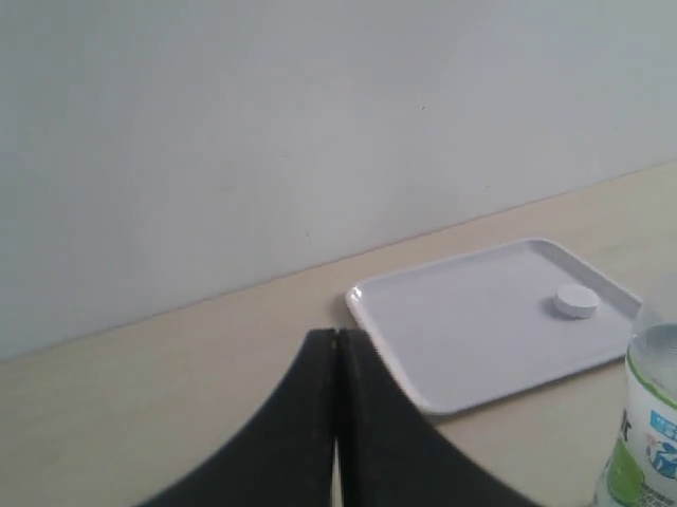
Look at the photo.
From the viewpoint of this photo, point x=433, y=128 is 64 centimetres away.
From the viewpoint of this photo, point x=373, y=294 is 59 centimetres away.
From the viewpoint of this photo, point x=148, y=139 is 51 centimetres away.
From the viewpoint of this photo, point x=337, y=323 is 55 centimetres away.
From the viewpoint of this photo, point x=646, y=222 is 68 centimetres away.
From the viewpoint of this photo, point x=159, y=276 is 58 centimetres away.
